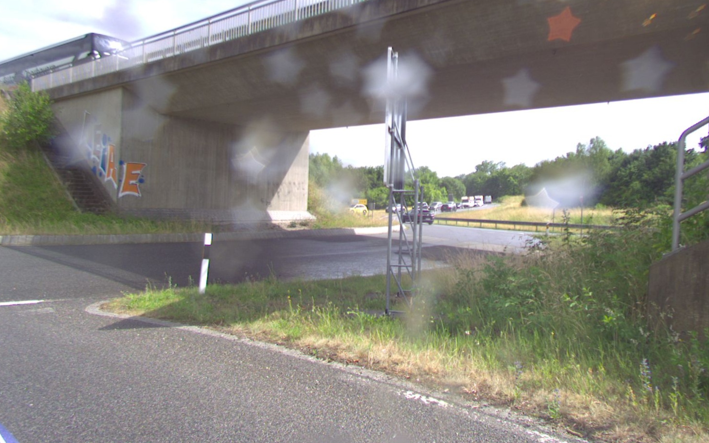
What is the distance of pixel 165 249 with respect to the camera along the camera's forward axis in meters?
14.7

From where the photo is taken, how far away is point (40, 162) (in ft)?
69.7

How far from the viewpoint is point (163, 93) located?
2018cm

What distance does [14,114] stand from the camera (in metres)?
20.9

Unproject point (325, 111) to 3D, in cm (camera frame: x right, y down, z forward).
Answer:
(-121, -455, 2026)

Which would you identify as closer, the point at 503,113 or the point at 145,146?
the point at 503,113

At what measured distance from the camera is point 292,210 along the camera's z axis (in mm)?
28790

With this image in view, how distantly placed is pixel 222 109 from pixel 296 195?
939cm

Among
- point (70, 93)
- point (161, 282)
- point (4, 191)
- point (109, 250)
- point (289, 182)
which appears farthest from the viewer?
point (289, 182)

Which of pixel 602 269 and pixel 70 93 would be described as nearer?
pixel 602 269

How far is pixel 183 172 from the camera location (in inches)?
918

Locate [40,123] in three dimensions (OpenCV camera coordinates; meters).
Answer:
(-13.37, -4.11, 21.21)

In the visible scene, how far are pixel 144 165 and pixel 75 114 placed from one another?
5055mm

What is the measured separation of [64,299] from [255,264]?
16.1ft

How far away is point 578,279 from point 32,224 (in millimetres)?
18123

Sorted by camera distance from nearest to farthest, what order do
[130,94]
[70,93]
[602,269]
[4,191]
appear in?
[602,269] → [4,191] → [130,94] → [70,93]

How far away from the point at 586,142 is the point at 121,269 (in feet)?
251

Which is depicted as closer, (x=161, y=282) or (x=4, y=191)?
(x=161, y=282)

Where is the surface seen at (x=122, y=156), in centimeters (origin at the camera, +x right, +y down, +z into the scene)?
(-991, -274, 2110)

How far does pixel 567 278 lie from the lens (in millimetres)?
6792

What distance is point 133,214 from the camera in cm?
2137

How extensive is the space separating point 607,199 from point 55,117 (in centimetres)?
6502

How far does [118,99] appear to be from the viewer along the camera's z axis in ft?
69.3
